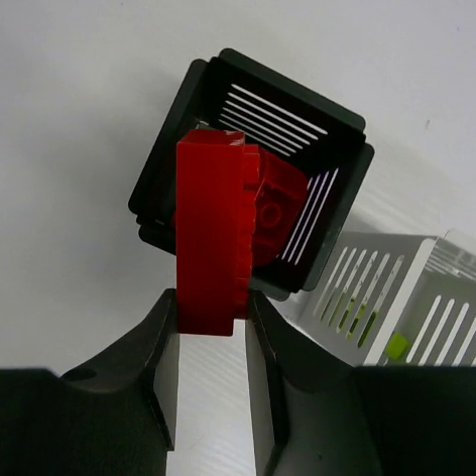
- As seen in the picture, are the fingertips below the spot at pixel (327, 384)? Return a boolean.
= False
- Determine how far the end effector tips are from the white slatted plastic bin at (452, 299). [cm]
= 18.8
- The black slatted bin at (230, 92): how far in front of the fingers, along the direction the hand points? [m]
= 0.089
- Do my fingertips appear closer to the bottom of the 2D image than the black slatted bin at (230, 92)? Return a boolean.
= True
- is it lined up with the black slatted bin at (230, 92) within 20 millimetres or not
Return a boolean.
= False
